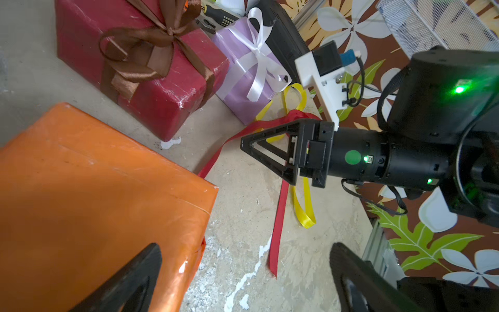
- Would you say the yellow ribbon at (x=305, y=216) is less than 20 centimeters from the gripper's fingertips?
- no
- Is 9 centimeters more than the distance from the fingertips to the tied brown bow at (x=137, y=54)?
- no
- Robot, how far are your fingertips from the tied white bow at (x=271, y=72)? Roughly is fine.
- about 28 centimeters
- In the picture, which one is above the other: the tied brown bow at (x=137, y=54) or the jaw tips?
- the tied brown bow at (x=137, y=54)
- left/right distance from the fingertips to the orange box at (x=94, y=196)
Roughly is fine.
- left: 10 centimeters
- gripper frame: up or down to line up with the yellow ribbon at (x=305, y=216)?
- down
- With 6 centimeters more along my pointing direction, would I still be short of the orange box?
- no
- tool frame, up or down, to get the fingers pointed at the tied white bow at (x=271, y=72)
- up
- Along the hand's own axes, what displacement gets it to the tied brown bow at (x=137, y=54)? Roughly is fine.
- left: 11 centimeters, up: 9 centimeters, forward: 13 centimeters
